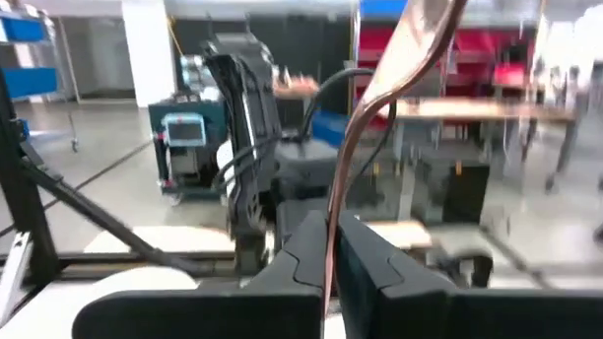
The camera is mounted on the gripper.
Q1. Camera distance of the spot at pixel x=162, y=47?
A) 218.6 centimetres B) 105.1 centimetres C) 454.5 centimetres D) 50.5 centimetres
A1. C

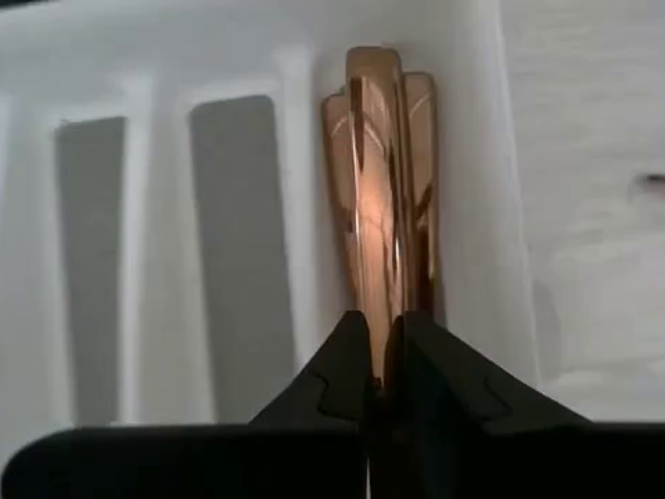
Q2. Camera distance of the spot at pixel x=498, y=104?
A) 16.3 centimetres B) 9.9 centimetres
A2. A

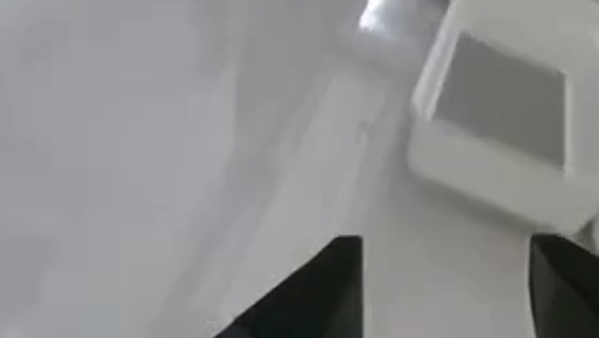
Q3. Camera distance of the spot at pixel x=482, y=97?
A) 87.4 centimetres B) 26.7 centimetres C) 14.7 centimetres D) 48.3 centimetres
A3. D

